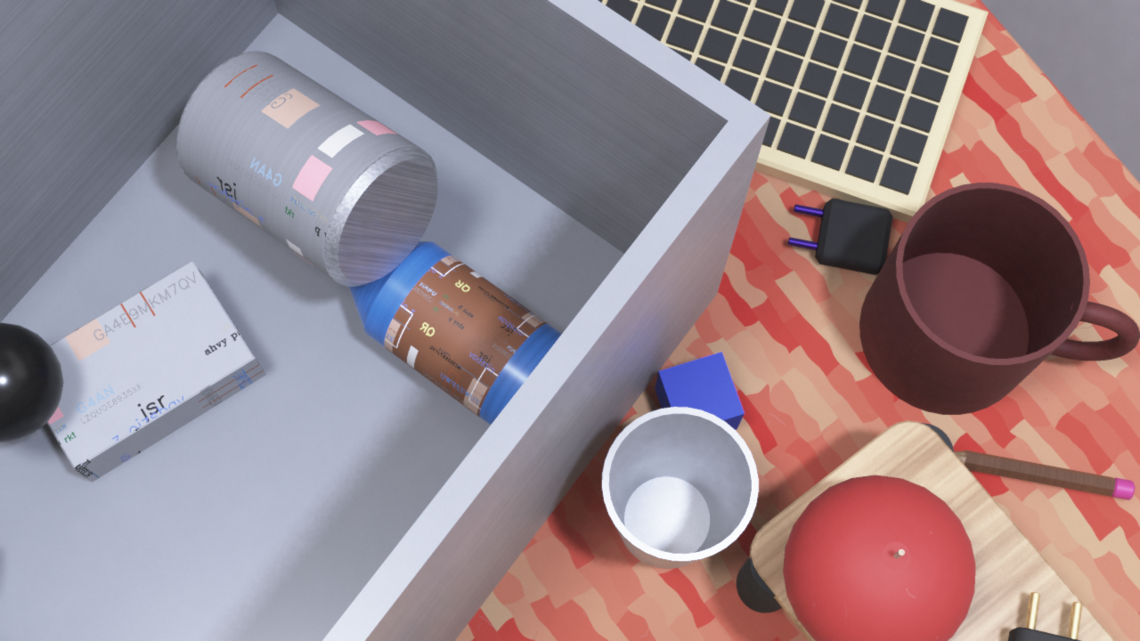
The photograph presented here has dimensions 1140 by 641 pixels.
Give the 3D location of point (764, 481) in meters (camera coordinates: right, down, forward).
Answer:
(0.098, 0.081, 0.793)

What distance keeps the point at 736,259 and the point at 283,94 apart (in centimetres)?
25.3

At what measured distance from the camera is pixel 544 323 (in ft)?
2.525

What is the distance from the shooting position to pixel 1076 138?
0.851 metres

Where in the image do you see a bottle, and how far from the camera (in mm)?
(455, 328), 754 mm

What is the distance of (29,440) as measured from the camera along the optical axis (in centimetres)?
79.4

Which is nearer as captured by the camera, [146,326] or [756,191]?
[146,326]

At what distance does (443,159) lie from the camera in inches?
33.13

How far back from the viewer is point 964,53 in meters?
0.850

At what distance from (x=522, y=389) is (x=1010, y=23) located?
2.369 feet

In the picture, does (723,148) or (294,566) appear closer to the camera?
(723,148)

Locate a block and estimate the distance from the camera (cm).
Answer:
(701, 388), 77.3 cm

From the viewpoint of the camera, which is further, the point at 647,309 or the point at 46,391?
the point at 46,391

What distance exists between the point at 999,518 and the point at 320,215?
34.1cm

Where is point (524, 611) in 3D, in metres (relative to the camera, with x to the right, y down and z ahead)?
(-0.023, 0.143, 0.773)

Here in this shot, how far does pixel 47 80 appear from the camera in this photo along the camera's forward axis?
2.344 ft

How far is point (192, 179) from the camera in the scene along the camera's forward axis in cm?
76.3

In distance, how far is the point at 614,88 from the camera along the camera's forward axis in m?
0.658

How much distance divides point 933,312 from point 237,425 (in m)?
0.363
